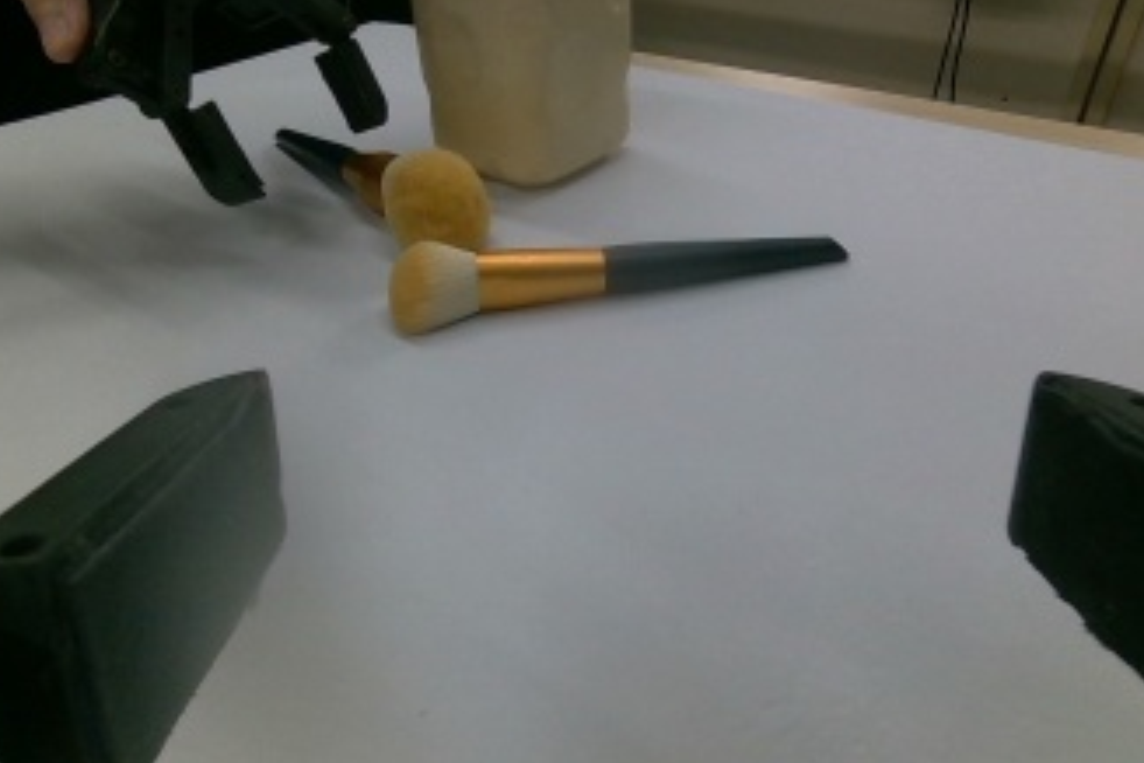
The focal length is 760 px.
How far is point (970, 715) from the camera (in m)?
0.15
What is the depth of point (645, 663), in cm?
16.2
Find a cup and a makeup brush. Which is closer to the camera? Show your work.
Cup: pixel (523, 22), depth ≈ 31.0 cm
Makeup brush: pixel (456, 285), depth ≈ 26.1 cm
Comparison: 26.1 < 31.0
Answer: makeup brush
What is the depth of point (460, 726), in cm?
15.4
